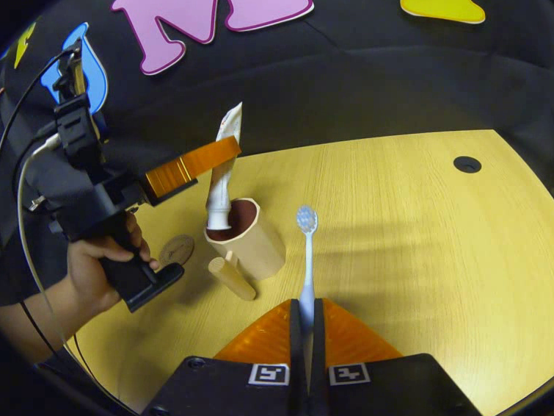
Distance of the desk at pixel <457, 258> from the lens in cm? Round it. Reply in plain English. Around 21 centimetres.
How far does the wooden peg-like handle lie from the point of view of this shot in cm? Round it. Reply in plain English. Around 24 centimetres.
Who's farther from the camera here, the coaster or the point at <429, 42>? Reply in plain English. the coaster
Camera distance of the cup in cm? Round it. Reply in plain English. Roughly 26 centimetres.
